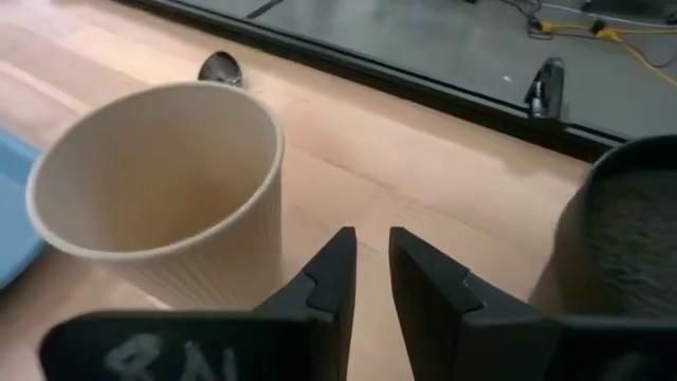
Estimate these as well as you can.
Tell me the distance between the camera and the spot at <615, 197>. Answer in cm. Return JSON.
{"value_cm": 12.8}

Tell me the distance between the camera and the cup located at <159, 181>. Answer in cm. Return JSON.
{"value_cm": 15.7}

Tell me the distance between the camera and the spot at <570, 84>. Answer in cm. Return JSON.
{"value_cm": 166.0}

